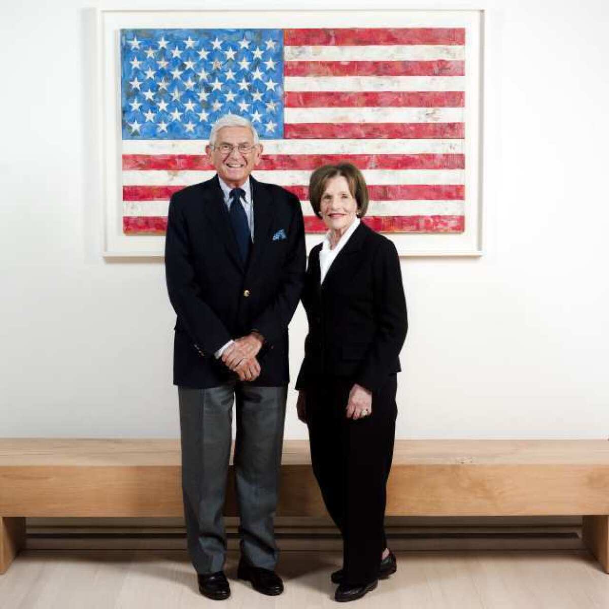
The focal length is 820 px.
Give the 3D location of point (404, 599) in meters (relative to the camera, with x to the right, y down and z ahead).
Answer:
(0.32, 0.94, 2.62)

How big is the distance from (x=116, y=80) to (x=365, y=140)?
1.03 metres

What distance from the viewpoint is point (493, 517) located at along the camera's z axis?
333 centimetres

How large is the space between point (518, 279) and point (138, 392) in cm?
167

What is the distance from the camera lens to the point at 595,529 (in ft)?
9.73

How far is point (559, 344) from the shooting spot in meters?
3.46

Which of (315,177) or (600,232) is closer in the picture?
(315,177)

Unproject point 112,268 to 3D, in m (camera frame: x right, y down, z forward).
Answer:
(-0.80, -0.15, 3.39)

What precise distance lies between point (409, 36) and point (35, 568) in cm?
246

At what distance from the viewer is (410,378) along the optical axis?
3467mm

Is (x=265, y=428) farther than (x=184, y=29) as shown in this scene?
No

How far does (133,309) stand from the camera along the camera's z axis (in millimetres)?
3418

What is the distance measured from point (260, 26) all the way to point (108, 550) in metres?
2.11

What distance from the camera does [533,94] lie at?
3.33 meters

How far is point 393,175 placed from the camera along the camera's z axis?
10.9 ft

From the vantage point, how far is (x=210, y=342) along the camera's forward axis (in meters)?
2.46

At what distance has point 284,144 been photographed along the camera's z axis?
332cm

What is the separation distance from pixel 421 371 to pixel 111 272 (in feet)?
4.48

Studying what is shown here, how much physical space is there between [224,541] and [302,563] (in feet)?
1.24

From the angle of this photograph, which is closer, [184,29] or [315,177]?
[315,177]

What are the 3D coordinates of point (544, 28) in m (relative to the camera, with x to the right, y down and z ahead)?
(0.97, -1.12, 3.31)
